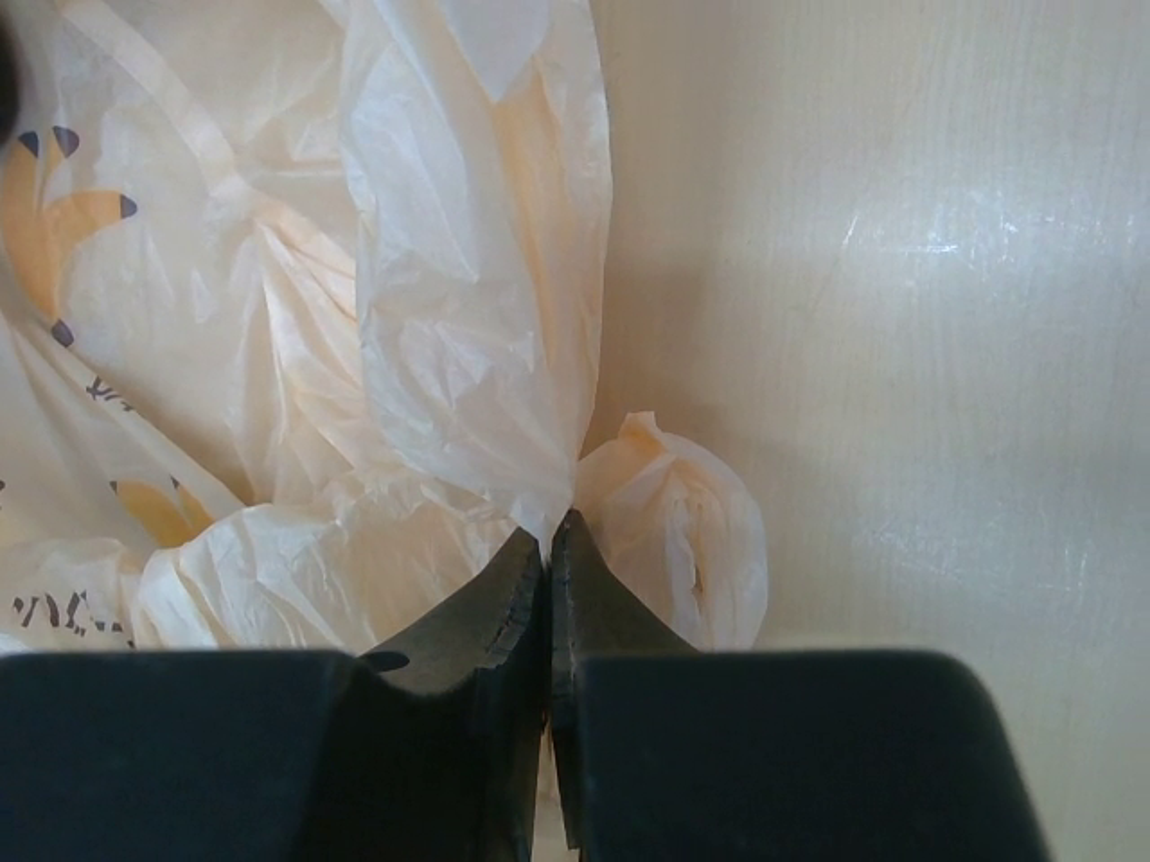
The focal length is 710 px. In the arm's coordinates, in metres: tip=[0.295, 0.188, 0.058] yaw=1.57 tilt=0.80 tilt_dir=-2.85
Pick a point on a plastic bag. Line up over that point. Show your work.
Plastic bag: pixel (450, 324)
Going straight down, the gripper lands at: (593, 498)
Offset right in the image ≈ -0.019 m
Offset up in the image ≈ 0.043 m
Image right, in the arm's axes = (cos(yaw), sin(yaw)) = (cos(1.57), sin(1.57)) = (0.001, 1.000)
Image up, in the arm's axes = (-sin(yaw), cos(yaw)) = (-1.000, 0.001)
Move = offset right · image right + offset up · image up = -0.019 · (0.001, 1.000) + 0.043 · (-1.000, 0.001) = (-0.043, -0.019) m
Target = tip + move = (0.295, 0.188) + (-0.043, -0.019) = (0.252, 0.169) m
Length of the move = √((-0.043)² + (-0.019)²) = 0.047 m
Lined up already (within 0.02 m)? 0.047 ≥ 0.02, so no
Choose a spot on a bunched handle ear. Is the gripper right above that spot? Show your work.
Bunched handle ear: pixel (674, 521)
Going straight down, the gripper lands at: (593, 498)
Offset right in the image ≈ 0.025 m
Offset up in the image ≈ 0.002 m
Image right, in the arm's axes = (cos(yaw), sin(yaw)) = (cos(1.57), sin(1.57)) = (0.001, 1.000)
Image up, in the arm's axes = (-sin(yaw), cos(yaw)) = (-1.000, 0.001)
Move = offset right · image right + offset up · image up = 0.025 · (0.001, 1.000) + 0.002 · (-1.000, 0.001) = (-0.002, 0.025) m
Target = tip + move = (0.295, 0.188) + (-0.002, 0.025) = (0.293, 0.213) m
Length of the move = √((-0.002)² + 0.025²) = 0.025 m
Lined up (within 0.02 m)? 0.025 ≥ 0.02, so no
